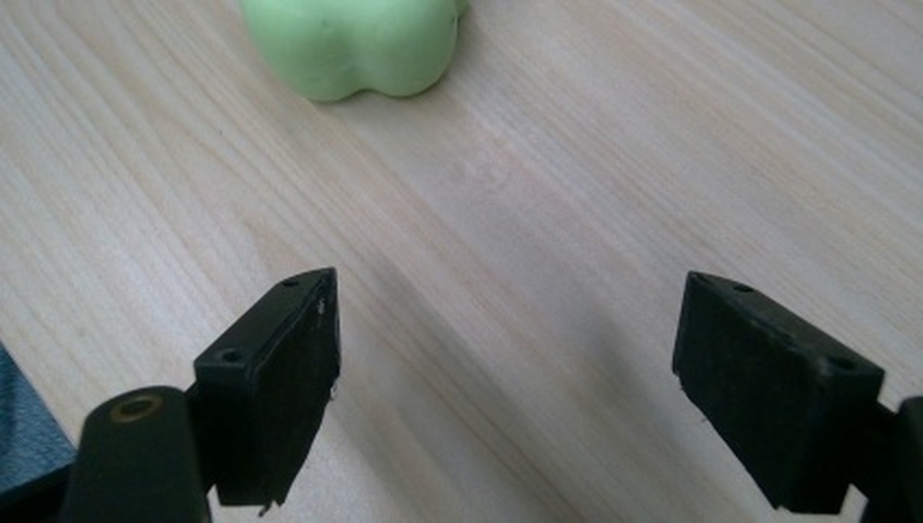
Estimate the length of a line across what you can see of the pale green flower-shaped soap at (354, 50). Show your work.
Physical span ≈ 4.9 cm
Endpoints: (260, 50), (453, 50)
Span in the image = 453 - 260 = 193 px
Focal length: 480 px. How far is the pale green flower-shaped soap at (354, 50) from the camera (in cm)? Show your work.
Depth = focal length · physical span / span in the image = 480 · 4.9 / 193 = 12.2 cm
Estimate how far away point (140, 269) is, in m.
0.131
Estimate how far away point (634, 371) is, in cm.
11.9
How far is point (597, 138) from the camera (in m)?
0.134
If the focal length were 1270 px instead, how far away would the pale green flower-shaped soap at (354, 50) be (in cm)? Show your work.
Depth = focal length · physical span / span in the image = 1270 · 4.9 / 193 = 32.2 cm
